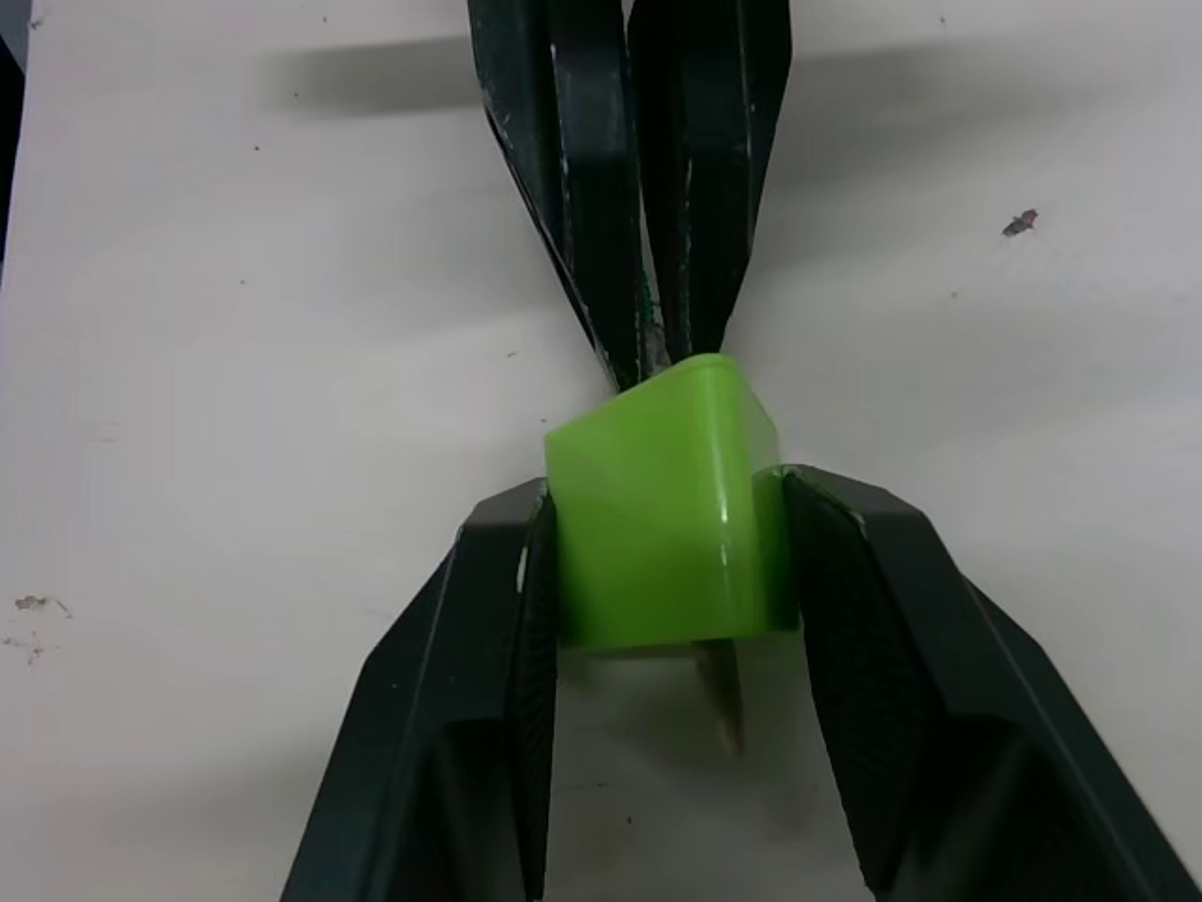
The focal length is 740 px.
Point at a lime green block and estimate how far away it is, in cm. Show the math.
Position in the image: (665, 478)
Opposite edges: (651, 378), (680, 641)
Apparent span = sqrt((680 - 651)**2 + (641 - 378)**2) = 265 px
Real span ~ 2.9 cm
Depth = focal length * real span / apparent span = 740 * 2.9 / 265 = 8.1 cm
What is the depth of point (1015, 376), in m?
0.10
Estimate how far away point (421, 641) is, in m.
0.06
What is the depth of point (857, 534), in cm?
7.2
